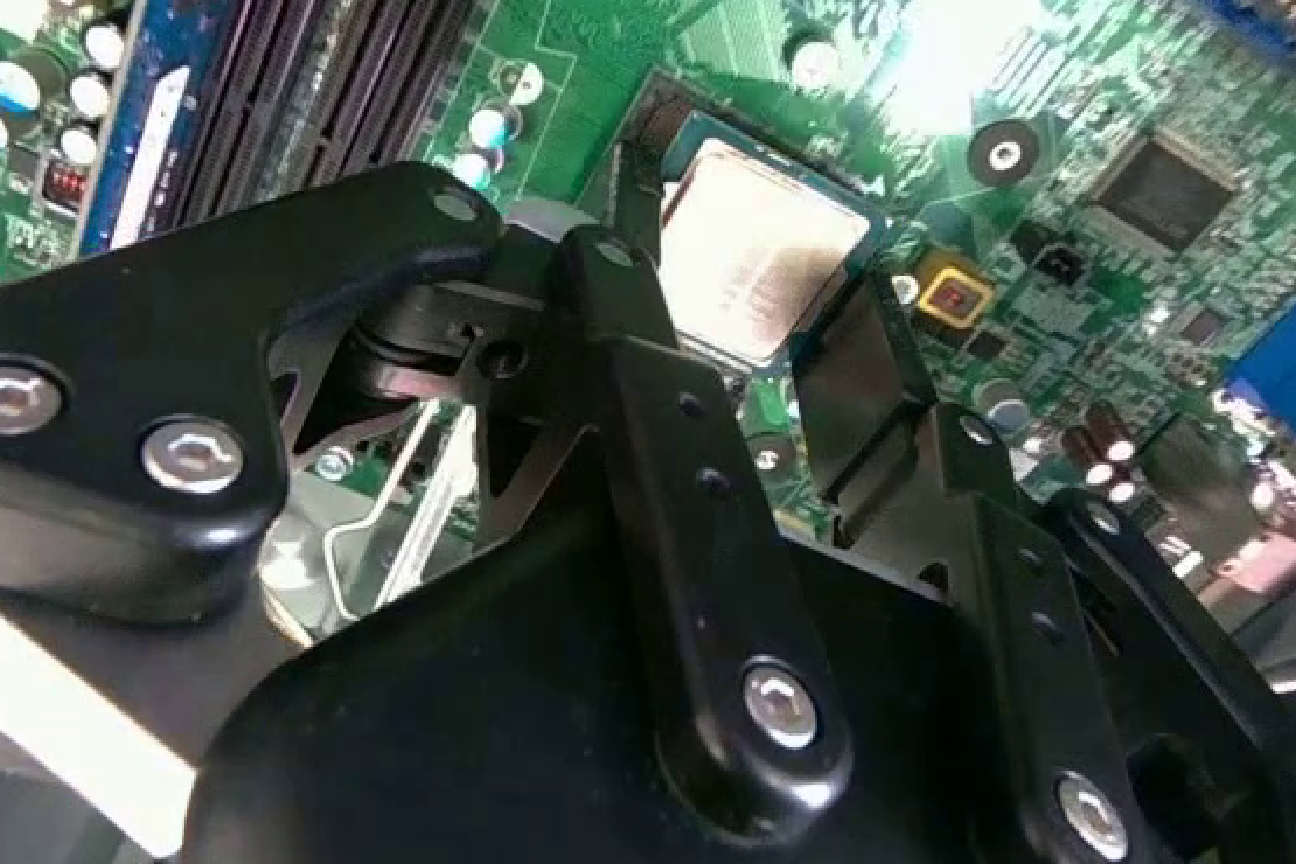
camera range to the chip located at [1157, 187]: 6.2 in
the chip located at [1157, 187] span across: 0.6 in
